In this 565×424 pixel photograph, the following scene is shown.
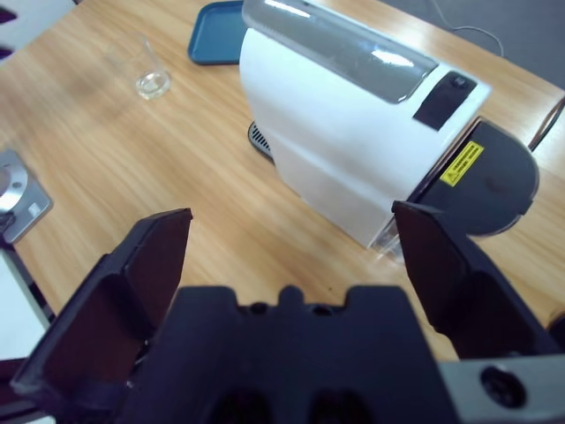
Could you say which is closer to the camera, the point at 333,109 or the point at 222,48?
the point at 333,109

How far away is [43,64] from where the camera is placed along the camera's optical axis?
0.575 metres

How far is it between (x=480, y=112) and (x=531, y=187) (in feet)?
0.928

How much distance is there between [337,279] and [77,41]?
0.780 meters

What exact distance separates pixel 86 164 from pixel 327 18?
0.475m

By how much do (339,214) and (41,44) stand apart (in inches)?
32.84

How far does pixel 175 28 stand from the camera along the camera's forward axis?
554 mm

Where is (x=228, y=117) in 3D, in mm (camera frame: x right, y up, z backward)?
(-109, 188, -464)

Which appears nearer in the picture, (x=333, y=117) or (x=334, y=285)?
(x=333, y=117)

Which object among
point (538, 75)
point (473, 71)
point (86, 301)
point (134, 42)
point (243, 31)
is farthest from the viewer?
point (538, 75)

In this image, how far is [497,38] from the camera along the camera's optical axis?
1398 millimetres

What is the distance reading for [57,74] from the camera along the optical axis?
1.822 ft

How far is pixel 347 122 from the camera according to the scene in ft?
0.659

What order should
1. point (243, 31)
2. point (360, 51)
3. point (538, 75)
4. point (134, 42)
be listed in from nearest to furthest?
point (360, 51), point (134, 42), point (243, 31), point (538, 75)

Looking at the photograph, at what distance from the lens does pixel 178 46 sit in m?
0.535

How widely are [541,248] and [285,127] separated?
1.212 feet

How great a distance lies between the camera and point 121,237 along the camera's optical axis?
1.355 feet

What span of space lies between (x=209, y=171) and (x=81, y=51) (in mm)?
468

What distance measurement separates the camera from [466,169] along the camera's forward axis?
210 millimetres

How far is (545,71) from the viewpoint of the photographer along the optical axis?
1.302m

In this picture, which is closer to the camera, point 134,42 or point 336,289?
point 336,289

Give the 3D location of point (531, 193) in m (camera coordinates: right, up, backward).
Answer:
(0.185, 0.023, -0.198)

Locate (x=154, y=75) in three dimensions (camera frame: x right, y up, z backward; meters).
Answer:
(-0.251, 0.276, -0.484)
